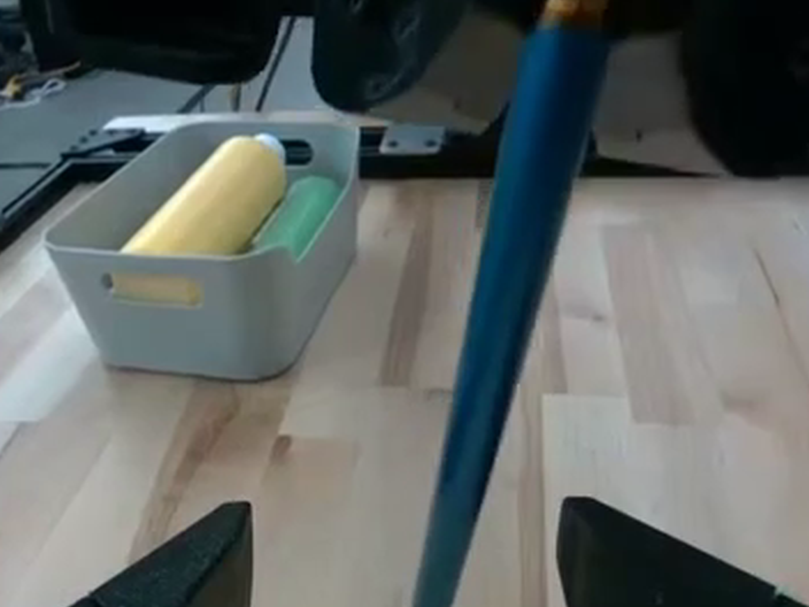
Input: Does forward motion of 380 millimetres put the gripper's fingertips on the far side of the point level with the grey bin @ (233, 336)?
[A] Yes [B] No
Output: [A] Yes
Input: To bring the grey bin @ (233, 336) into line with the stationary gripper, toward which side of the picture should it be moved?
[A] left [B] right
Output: [B] right
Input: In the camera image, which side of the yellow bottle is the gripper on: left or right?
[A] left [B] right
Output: [B] right
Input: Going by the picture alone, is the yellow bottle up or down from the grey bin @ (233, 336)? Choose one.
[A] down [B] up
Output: [B] up
